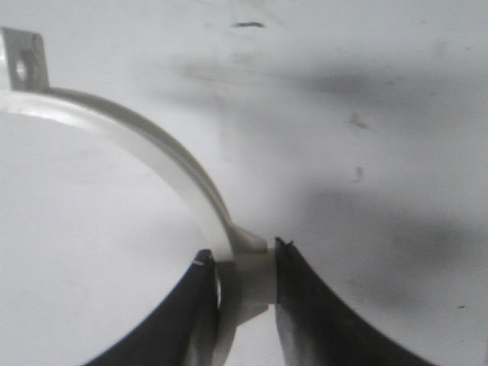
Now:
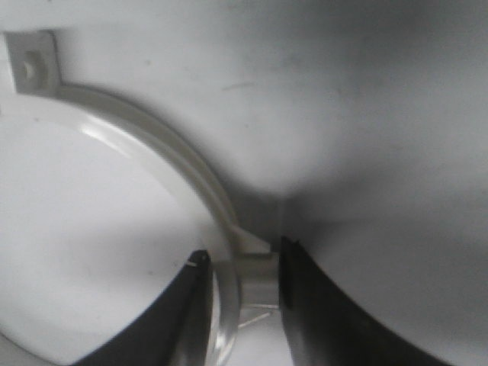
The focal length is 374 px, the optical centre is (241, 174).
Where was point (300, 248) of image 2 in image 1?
on the gripper
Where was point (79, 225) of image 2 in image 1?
out of view
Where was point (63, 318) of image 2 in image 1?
out of view
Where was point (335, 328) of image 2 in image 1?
on the gripper
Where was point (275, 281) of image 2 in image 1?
moved
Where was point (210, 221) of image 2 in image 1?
moved
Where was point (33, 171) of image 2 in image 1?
out of view
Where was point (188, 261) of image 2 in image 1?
on the gripper
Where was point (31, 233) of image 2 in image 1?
out of view
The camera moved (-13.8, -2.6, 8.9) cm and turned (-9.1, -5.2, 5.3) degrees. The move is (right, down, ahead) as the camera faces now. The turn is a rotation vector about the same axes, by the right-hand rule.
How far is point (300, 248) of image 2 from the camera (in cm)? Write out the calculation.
In image 1: it moves with the camera, so can't triangulate
Estimated depth: about 11.1 cm
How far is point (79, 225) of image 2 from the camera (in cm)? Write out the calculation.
In image 1: out of view, so can't triangulate
Estimated depth: about 13.6 cm
